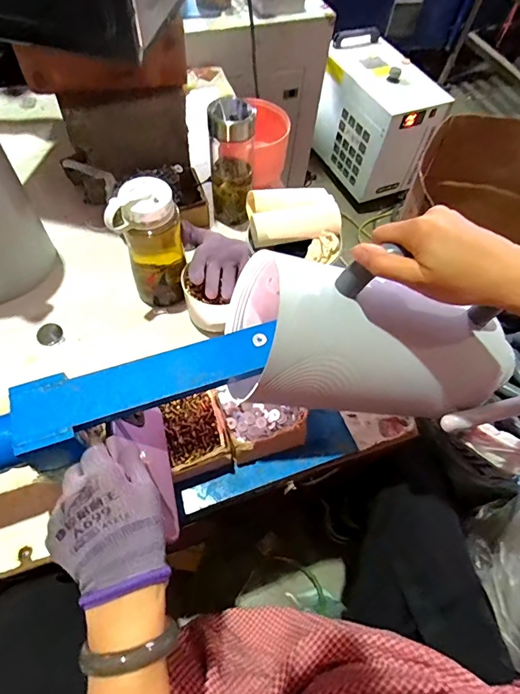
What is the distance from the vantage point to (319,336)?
1.215ft

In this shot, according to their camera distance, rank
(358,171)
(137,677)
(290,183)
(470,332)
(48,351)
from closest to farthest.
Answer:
(137,677) → (470,332) → (48,351) → (290,183) → (358,171)

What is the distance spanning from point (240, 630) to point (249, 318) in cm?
47.9

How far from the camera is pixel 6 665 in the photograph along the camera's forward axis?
38.8 centimetres

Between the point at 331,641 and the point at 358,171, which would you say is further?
the point at 358,171

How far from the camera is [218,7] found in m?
1.030

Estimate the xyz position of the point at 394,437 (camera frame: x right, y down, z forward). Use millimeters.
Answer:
(185, 125, 564)

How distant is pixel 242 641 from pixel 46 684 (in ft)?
0.963

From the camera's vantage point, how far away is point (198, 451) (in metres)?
0.495

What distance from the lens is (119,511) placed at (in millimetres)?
312

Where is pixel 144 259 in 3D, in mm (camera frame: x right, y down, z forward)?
(-164, -123, 581)

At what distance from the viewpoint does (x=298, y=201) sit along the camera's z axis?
0.671 metres

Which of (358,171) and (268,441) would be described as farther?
(358,171)

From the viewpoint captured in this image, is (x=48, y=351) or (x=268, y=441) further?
(x=48, y=351)

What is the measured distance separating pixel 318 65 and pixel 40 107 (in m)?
0.768

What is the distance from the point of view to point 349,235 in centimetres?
171.9

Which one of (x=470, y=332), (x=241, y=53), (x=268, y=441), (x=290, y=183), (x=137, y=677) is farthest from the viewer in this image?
(x=290, y=183)

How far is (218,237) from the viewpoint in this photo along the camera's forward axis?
0.625 metres

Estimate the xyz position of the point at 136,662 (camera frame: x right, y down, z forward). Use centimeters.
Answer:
(-8.7, 22.2, 28.9)

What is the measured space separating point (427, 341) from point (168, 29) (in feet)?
1.816

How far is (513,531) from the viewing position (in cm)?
66.2

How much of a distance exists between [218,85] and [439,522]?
1.074m

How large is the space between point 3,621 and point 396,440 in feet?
1.616
